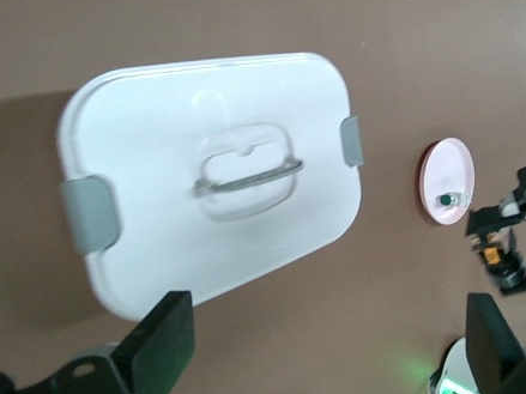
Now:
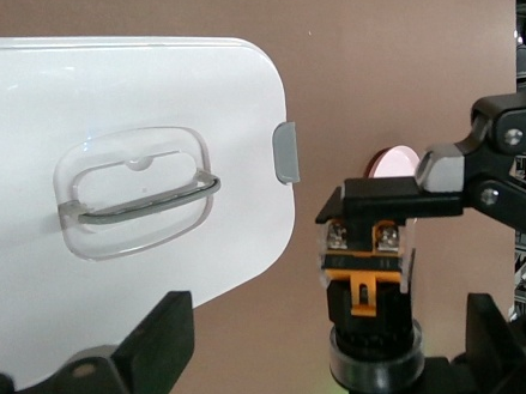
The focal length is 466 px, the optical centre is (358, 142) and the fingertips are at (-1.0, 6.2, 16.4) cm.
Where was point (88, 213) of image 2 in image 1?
[213, 187]
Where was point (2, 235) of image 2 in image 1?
[162, 201]
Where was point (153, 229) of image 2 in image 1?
[258, 200]
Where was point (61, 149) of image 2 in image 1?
[194, 141]
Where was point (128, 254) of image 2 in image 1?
[242, 218]
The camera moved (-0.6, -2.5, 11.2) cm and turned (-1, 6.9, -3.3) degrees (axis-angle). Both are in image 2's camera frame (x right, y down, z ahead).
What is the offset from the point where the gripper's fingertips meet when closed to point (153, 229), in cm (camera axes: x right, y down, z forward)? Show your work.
Same point in image 1: (258, 200)
Lens distortion: small
With the camera's turn undone = (258, 200) rotated by (1, -6.9, 3.3) degrees = (195, 186)
Parallax in y = 186 - 229 = -43 px
Pixels from centre = 186 - 142 = 44 px
Depth = (focal length × move down - pixels from centre × move ahead) / parallax = (466 × (-2.5) - 44 × 11.2) / (-43) = (-1165 - 492.8) / (-43) = -1657.8 / (-43) = 38.6 cm
Right of the camera = (x - centre x) × depth / focal length = (153 - 358) × 38.6 / 466 = -17.0 cm
Down from the camera = (y - centre y) × depth / focal length = (229 - 142) × 38.6 / 466 = 7.2 cm
Offset = (right, down, depth) - fingertips = (-17.0, 7.2, 38.6) - (-1.0, 6.2, 16.4) = (-16.0, 1.0, 22.2) cm
Would closing now pinch that exact spot? no
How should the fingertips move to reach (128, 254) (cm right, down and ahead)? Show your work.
Same point in image 1: (242, 218)
Lens distortion: small
With the camera's turn undone = (242, 218) rotated by (1, -6.9, 3.3) degrees = (176, 204)
Parallax in y = 204 - 254 = -50 px
Pixels from centre = 204 - 142 = 62 px
Depth = (focal length × move down - pixels from centre × move ahead) / parallax = (466 × (-2.5) - 62 × 11.2) / (-50) = (-1165 - 694.4) / (-50) = -1859.4 / (-50) = 37.2 cm
Right of the camera ≈ -18.5 cm
Down from the camera ≈ 9.0 cm
Offset = (right, down, depth) - fingertips = (-18.5, 9.0, 37.2) - (-1.0, 6.2, 16.4) = (-17.5, 2.8, 20.8) cm
Would closing now pinch that exact spot? no
